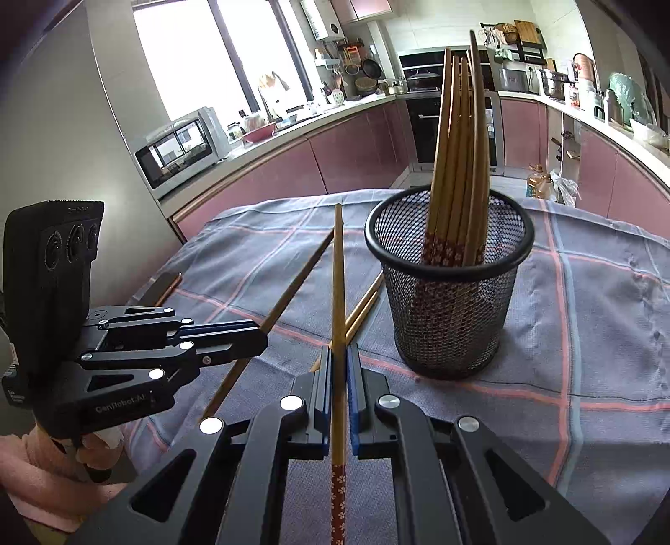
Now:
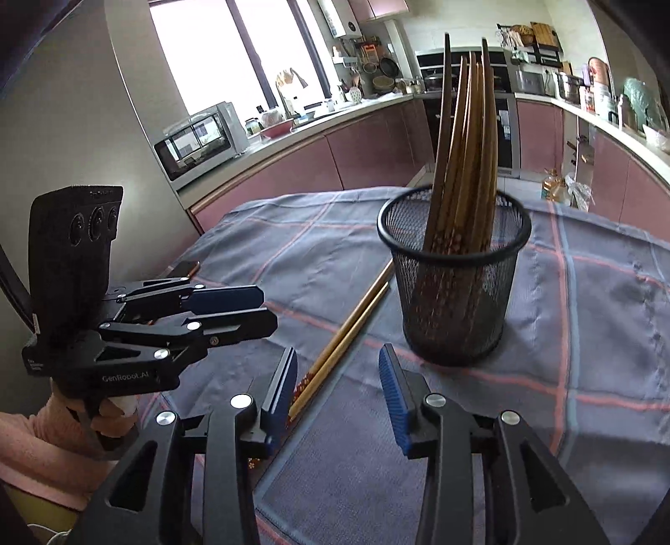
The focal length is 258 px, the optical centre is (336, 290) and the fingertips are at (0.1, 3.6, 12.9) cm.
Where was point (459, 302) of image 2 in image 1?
[455, 313]
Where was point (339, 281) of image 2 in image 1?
[325, 291]
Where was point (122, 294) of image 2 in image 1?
[104, 320]
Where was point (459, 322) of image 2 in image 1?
[455, 334]
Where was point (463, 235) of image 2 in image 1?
[456, 241]
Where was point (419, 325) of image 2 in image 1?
[413, 339]
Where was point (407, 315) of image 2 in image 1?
[400, 328]
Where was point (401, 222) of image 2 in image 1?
[389, 228]
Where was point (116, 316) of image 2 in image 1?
[98, 346]
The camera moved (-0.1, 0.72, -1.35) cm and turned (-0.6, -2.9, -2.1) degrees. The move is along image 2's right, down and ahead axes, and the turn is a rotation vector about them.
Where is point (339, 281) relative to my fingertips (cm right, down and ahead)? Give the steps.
Match in image 1: (325, 291)
Lens distortion: small
Without the rotation = (325, 291) rotated by (0.6, 2.9, 2.1) degrees = (338, 288)
Shift in y = 288 - 281 = 7 px, too small to triangulate
Depth ~ 26.8 cm
Right of the camera = (x - centre x) * depth / focal length = (339 - 336) * 26.8 / 258 = 0.3 cm
Down from the camera = (y - centre y) * depth / focal length = (281 - 290) * 26.8 / 258 = -0.9 cm
Offset = (right, down, depth) - fingertips = (0.3, -0.9, 26.8) - (0.1, 3.6, 12.9) = (0.2, -4.5, 13.9) cm
Between the fingers? no
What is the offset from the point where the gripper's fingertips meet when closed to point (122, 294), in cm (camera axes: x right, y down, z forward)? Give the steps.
Match in image 1: (104, 320)
Lens distortion: too large to triangulate
Depth ~ 14.1 cm
Right of the camera ~ -15.7 cm
Down from the camera ~ 0.3 cm
Offset = (right, down, depth) - fingertips = (-15.7, 0.3, 14.1) - (0.1, 3.6, 12.9) = (-15.8, -3.3, 1.2) cm
Between the fingers? no
